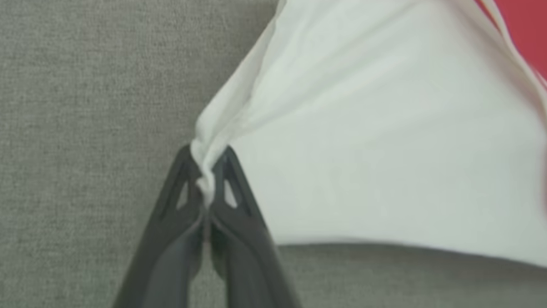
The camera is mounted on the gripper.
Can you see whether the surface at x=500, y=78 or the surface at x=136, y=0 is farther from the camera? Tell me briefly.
the surface at x=500, y=78
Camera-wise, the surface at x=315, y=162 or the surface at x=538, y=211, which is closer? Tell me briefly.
the surface at x=315, y=162
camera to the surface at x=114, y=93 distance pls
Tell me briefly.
156 mm or so.
